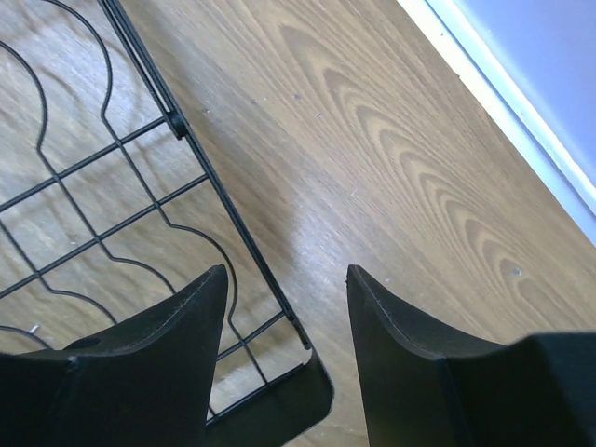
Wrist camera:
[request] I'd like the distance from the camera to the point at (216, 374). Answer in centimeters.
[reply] Looks like 23.6 centimeters.
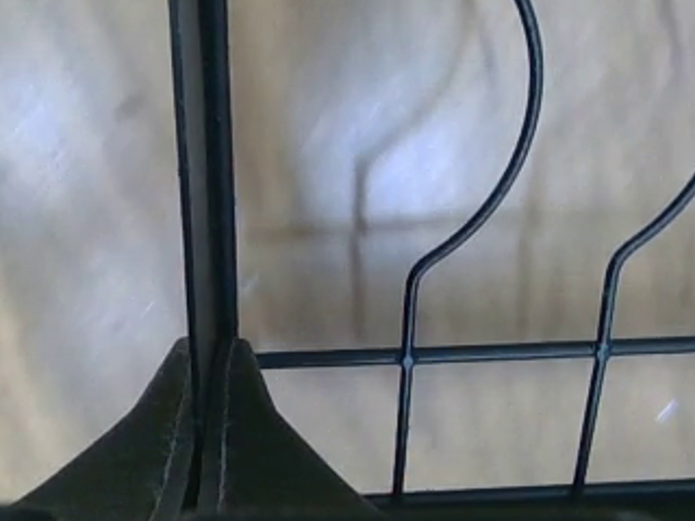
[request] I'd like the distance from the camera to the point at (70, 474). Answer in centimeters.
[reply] Looks like 8.5 centimeters.
